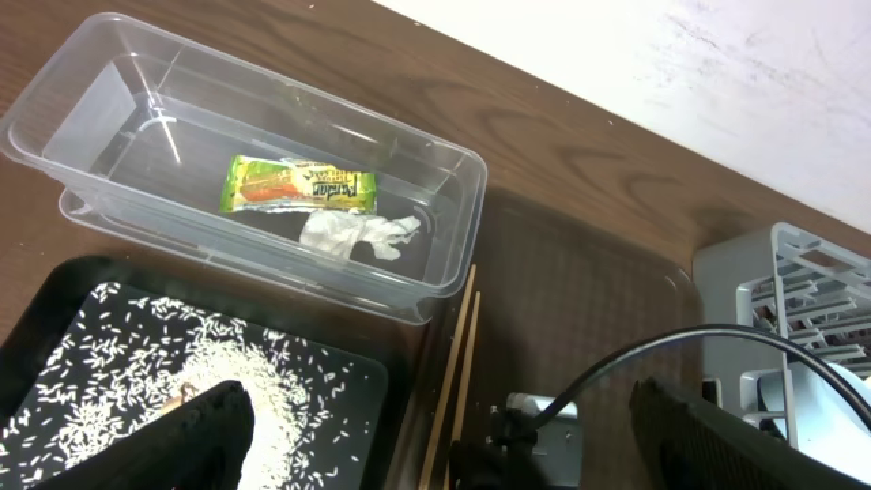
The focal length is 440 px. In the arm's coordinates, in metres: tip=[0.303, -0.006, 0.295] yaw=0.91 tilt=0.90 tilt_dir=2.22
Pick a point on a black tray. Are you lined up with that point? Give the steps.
Black tray: at (83, 272)
Spot straight below the gripper: (320, 422)
Gap right in the image ≈ -0.193 m
Gap up in the image ≈ 0.105 m
Image right, in the arm's axes = (cos(yaw), sin(yaw)) = (cos(0.91), sin(0.91)) = (0.614, 0.790)
Image up, in the arm's axes = (-sin(yaw), cos(yaw)) = (-0.790, 0.614)
Move = gap right × image right + gap up × image up = -0.193 × (0.614, 0.790) + 0.105 × (-0.790, 0.614) = (-0.201, -0.088) m
Target = tip + move = (0.303, -0.006) + (-0.201, -0.088) = (0.102, -0.094) m
Distance to move = √((-0.201)² + (-0.088)²) = 0.219 m
Lined up (within 0.02 m)? 0.219 ≥ 0.02, so no
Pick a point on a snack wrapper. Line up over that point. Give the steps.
Snack wrapper: at (291, 184)
Spot straight below the gripper: (320, 422)
Gap right in the image ≈ -0.049 m
Gap up in the image ≈ 0.204 m
Image right, in the arm's axes = (cos(yaw), sin(yaw)) = (cos(0.91), sin(0.91)) = (0.614, 0.790)
Image up, in the arm's axes = (-sin(yaw), cos(yaw)) = (-0.790, 0.614)
Move = gap right × image right + gap up × image up = -0.049 × (0.614, 0.790) + 0.204 × (-0.790, 0.614) = (-0.191, 0.087) m
Target = tip + move = (0.303, -0.006) + (-0.191, 0.087) = (0.112, 0.081) m
Distance to move = √((-0.191)² + 0.087²) = 0.210 m
Lined up before moving (within 0.02 m)? 0.210 ≥ 0.02, so no
